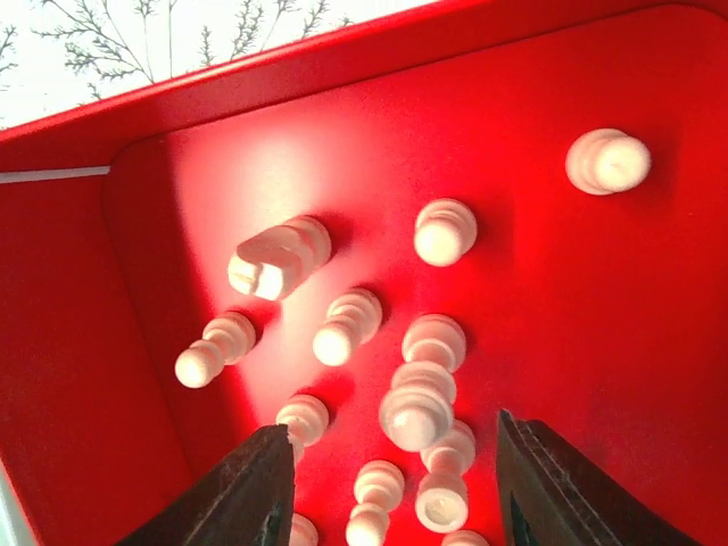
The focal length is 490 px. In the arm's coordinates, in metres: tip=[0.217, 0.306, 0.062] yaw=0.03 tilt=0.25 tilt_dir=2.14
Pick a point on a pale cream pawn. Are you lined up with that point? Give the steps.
Pale cream pawn: at (226, 341)
Going straight down, the gripper lands at: (406, 441)
Offset right in the picture ≈ -0.057 m
Offset up in the picture ≈ 0.006 m
Picture right, in the arm's axes = (cos(yaw), sin(yaw)) = (cos(0.03), sin(0.03)) = (1.000, 0.030)
Picture up, in the arm's axes = (-sin(yaw), cos(yaw)) = (-0.030, 1.000)
Move = offset right × picture right + offset up × picture up = -0.057 × (1.000, 0.030) + 0.006 × (-0.030, 1.000) = (-0.057, 0.004) m
Target = tip + move = (0.217, 0.306) + (-0.057, 0.004) = (0.160, 0.310) m
Distance to move = √((-0.057)² + 0.004²) = 0.057 m
Lined up (within 0.02 m)? 0.057 ≥ 0.02, so no
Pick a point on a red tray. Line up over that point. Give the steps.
Red tray: at (662, 306)
Going straight down, the gripper lands at: (406, 441)
Offset right in the picture ≈ 0.062 m
Offset up in the picture ≈ 0.017 m
Picture right, in the arm's axes = (cos(yaw), sin(yaw)) = (cos(0.03), sin(0.03)) = (1.000, 0.030)
Picture up, in the arm's axes = (-sin(yaw), cos(yaw)) = (-0.030, 1.000)
Move = offset right × picture right + offset up × picture up = 0.062 × (1.000, 0.030) + 0.017 × (-0.030, 1.000) = (0.061, 0.019) m
Target = tip + move = (0.217, 0.306) + (0.061, 0.019) = (0.278, 0.325) m
Distance to move = √(0.061² + 0.019²) = 0.064 m
Lined up before the move (within 0.02 m)? 0.064 ≥ 0.02, so no
